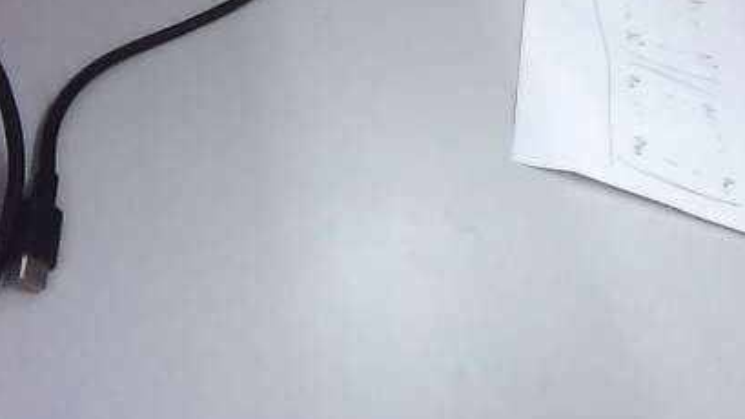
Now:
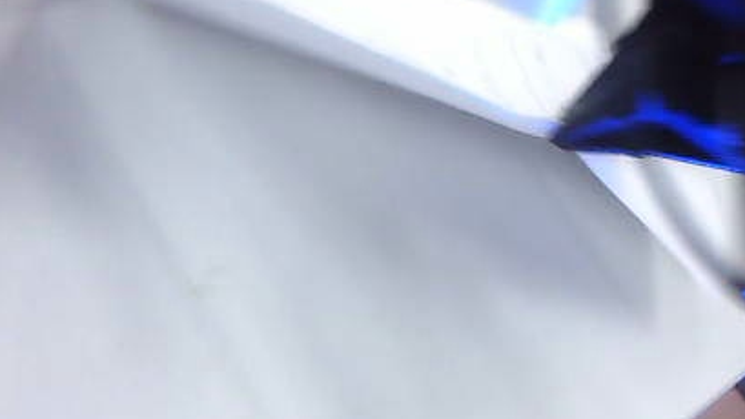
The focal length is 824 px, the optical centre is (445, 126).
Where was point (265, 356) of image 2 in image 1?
[639, 229]
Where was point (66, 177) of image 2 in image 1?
[469, 25]
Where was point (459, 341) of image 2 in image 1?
out of view
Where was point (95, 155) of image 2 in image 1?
[494, 17]
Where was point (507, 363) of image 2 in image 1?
out of view
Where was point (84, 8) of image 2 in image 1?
out of view
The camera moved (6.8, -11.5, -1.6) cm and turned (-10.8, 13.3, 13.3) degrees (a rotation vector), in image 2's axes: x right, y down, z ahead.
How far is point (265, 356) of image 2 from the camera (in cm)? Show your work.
In image 1: (639, 229)
Lens distortion: small
Corrected for the turn = (639, 229) rotated by (10.8, -13.3, -13.3) degrees = (445, 49)
Shift in y = 49 - 356 = -307 px
Pixels from centre = 49 - 126 = -77 px
Depth = (focal length * move down - pixels from centre * move ahead) / shift = (824 * (-11.5) - (-77) * (-1.6)) / (-307) = (-9476 - 123.2) / (-307) = -9599.2 / (-307) = 31.3 cm
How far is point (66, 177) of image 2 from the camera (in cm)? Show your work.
In image 1: (469, 25)
Lens distortion: small
Corrected for the turn = (469, 25) rotated by (10.8, -13.3, -13.3) degrees = (229, -122)
Shift in y = -122 - 177 = -299 px
Pixels from centre = -122 - 126 = -248 px
Depth = (focal length * move down - pixels from centre * move ahead) / shift = (824 * (-11.5) - (-248) * (-1.6)) / (-299) = (-9476 - 396.8) / (-299) = -9872.8 / (-299) = 33.0 cm
